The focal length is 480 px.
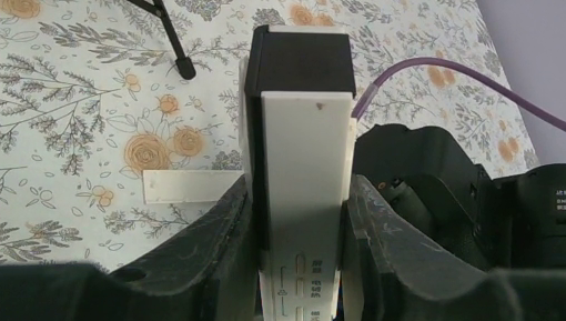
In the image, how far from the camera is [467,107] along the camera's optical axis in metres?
0.76

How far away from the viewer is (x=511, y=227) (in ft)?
0.88

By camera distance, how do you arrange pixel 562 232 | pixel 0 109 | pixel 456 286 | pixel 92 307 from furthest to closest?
pixel 0 109, pixel 562 232, pixel 456 286, pixel 92 307

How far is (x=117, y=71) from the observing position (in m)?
0.43

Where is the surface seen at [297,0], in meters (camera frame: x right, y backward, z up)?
(0.020, -0.603, 0.207)

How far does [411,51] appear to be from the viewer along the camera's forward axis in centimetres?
71.8

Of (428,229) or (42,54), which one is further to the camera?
(42,54)

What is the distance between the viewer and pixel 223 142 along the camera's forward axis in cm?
46.5

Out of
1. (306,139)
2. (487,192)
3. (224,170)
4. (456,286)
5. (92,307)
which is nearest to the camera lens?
(92,307)

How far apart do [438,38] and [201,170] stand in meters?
0.53

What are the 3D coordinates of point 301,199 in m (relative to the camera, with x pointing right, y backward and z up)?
(0.004, -0.112, -0.009)

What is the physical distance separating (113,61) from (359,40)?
1.146 feet

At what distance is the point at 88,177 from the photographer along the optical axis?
381mm

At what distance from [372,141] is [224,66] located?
0.27 m

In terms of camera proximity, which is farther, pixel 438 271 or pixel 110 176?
pixel 110 176

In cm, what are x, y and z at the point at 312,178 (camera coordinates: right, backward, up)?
(0.7, -10.7, -0.4)

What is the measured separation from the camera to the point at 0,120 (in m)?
0.36

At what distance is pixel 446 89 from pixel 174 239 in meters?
0.72

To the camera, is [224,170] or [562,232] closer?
[562,232]

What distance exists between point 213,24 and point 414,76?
334 millimetres

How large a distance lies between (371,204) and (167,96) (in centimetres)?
36.3

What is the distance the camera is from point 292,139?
10.0 centimetres

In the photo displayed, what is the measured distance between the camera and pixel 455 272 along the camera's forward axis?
74 millimetres
